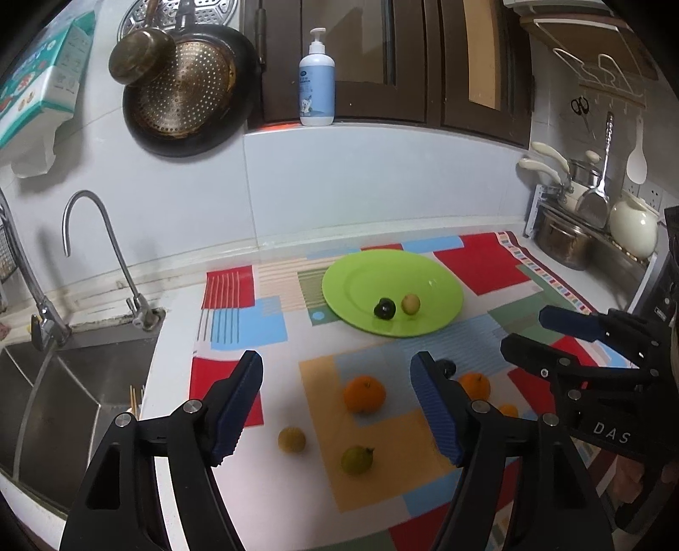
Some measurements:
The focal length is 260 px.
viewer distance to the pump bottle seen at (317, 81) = 12.5 inches
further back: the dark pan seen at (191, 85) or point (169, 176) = point (169, 176)
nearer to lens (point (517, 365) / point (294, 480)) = point (517, 365)
